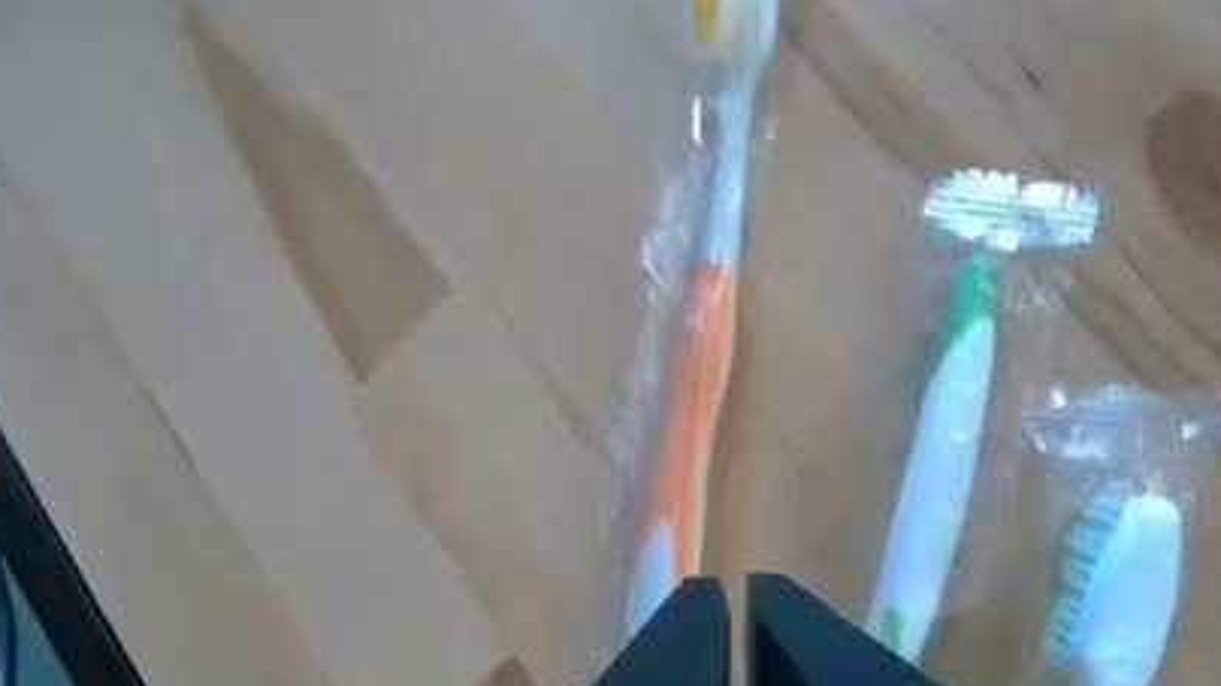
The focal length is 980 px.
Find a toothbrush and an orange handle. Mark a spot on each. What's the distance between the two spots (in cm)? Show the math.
Toothbrush: pixel (1107, 627), depth ~ 15.5 cm
Orange handle: pixel (705, 361), depth ~ 18.6 cm
Gap across the image ~ 7.7 cm
Depth gap = 18.6 - 15.5 = 3.1 cm
Distance = sqrt(gap across the image**2 + depth gap**2) = sqrt(7.7**2 + 3.1**2) = 8.3 cm
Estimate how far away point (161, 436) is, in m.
0.247
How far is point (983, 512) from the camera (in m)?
0.170
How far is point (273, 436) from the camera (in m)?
0.232
